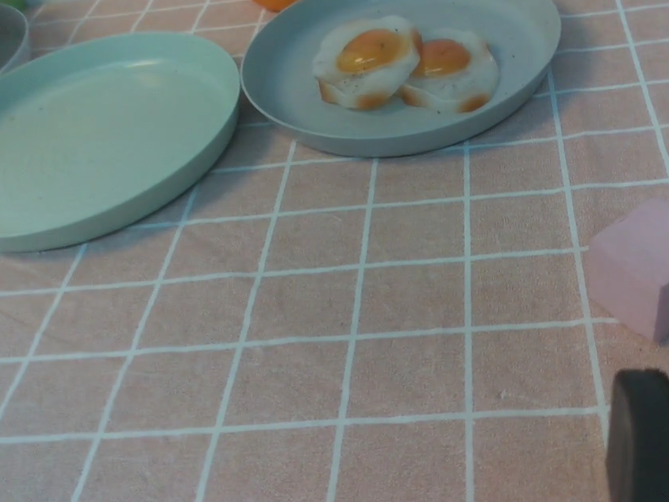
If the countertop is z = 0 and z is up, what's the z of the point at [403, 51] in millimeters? 16
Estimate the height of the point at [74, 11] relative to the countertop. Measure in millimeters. 0
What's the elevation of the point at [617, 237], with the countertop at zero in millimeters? 35
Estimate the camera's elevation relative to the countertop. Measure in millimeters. 230
